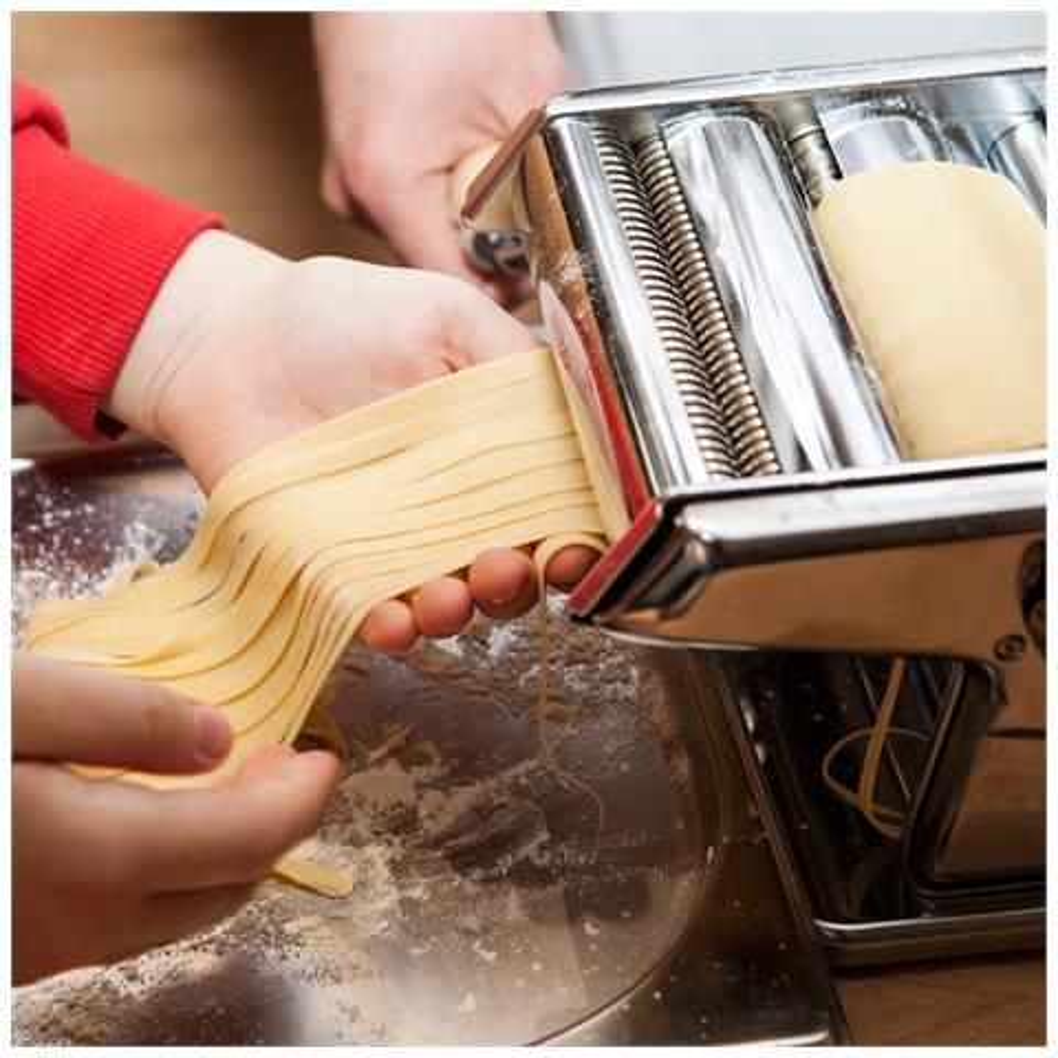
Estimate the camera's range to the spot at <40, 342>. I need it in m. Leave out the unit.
0.897
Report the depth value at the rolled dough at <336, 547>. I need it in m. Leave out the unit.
0.764
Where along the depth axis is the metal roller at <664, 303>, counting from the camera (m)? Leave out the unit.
0.738
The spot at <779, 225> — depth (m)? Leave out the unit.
0.751
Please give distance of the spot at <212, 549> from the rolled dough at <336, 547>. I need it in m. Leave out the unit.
0.065
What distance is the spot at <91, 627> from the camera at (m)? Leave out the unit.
0.799
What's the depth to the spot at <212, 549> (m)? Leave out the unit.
0.810
